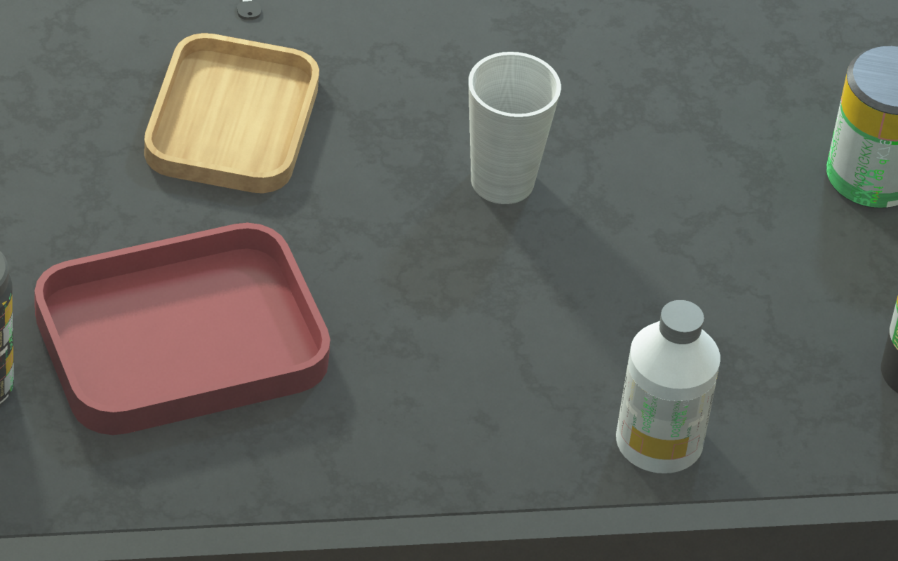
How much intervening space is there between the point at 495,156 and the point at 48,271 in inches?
13.71

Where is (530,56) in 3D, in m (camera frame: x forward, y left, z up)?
(2.705, -0.062, 0.169)

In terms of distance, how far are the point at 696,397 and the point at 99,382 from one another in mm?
431

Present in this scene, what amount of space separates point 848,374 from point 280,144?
1.555 feet

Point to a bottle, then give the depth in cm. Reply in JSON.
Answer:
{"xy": [668, 391], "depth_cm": 250.9}

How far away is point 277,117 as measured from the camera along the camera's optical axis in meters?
2.79

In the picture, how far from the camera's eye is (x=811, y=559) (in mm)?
2144

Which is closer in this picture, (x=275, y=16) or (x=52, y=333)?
(x=52, y=333)

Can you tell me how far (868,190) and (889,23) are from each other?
0.713 ft

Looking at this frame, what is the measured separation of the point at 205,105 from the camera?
2.79 m

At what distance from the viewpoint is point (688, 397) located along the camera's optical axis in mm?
2514

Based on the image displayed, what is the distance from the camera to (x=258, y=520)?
2516 mm

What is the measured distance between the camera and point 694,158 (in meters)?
2.79

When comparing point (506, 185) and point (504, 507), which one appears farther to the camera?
point (506, 185)

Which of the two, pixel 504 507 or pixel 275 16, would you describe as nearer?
pixel 504 507

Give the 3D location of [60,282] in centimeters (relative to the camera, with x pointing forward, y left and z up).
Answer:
(264.0, 28.6, -0.1)

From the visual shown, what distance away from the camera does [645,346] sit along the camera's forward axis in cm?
251.4

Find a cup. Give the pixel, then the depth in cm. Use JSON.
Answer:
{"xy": [509, 123], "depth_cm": 266.7}

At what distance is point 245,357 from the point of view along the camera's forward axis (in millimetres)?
2614
